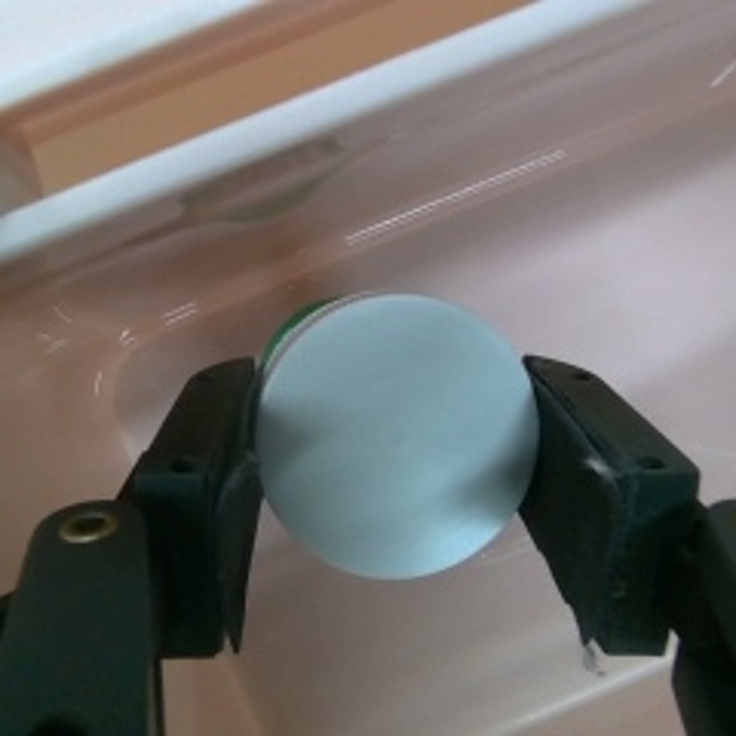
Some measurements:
need width of the disc seen at 391,440
1) 2.0 centimetres
2) 3.6 centimetres
2

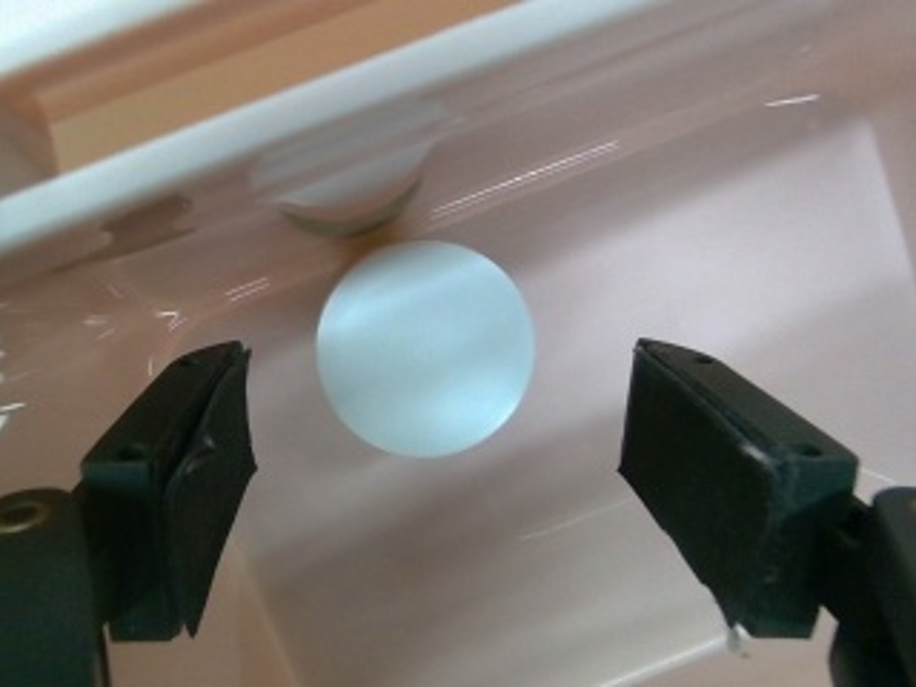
need width of the round pale white disc seen at 425,350
1) 3.9 centimetres
2) 1.8 centimetres
1

